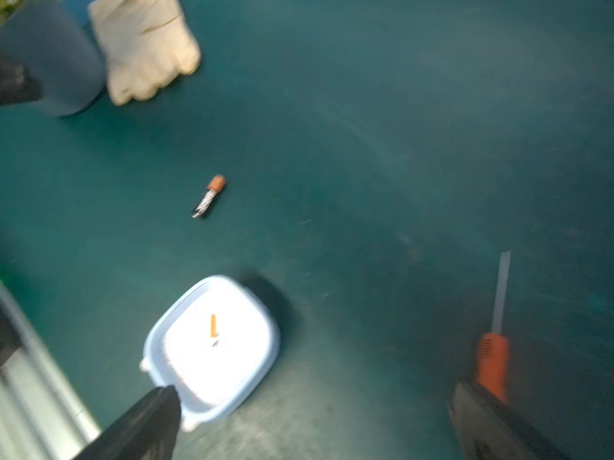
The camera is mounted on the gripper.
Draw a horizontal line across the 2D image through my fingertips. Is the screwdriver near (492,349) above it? Yes.
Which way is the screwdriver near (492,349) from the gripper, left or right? It's right for the screwdriver near (492,349).
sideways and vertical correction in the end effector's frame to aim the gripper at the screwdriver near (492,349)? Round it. You'd move 13 centimeters right and 8 centimeters down.
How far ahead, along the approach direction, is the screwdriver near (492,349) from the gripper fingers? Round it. 10 centimeters ahead.
